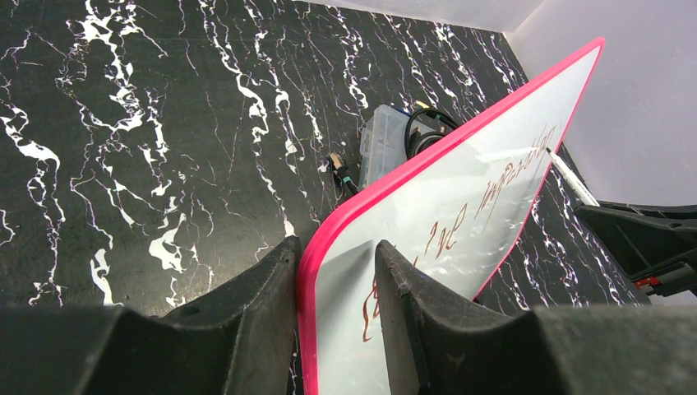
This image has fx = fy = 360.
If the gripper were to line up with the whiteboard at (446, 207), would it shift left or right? right
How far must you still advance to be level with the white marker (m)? about 0.163 metres
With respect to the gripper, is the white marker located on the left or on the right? right
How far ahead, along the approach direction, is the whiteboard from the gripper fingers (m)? about 0.048 metres
